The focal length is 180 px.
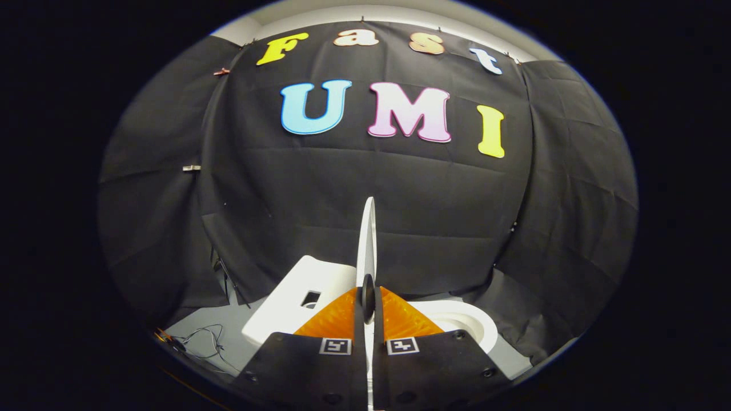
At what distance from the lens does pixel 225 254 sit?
87.0cm

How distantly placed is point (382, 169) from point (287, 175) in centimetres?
45.6

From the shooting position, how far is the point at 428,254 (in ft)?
3.066

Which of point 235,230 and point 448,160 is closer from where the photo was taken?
point 448,160

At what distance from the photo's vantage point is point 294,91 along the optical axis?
2.212ft

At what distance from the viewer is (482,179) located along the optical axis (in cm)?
78.6

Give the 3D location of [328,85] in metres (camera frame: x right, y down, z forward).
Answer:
(-0.203, -0.683, 0.671)

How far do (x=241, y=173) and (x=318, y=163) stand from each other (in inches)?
18.57

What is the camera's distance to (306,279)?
0.486 metres

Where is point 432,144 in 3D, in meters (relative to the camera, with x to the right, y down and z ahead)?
(0.279, -0.332, 0.752)

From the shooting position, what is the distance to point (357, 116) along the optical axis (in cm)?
72.5

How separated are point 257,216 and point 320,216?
1.291ft

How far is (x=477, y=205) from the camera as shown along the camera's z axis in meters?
0.831

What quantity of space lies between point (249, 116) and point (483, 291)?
1986mm

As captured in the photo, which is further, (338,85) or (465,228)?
(465,228)

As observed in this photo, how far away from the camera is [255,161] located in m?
0.789

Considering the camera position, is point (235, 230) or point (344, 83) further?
point (235, 230)

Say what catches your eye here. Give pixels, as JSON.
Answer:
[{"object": "toilet lid", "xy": [366, 240]}, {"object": "floor", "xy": [228, 331]}]
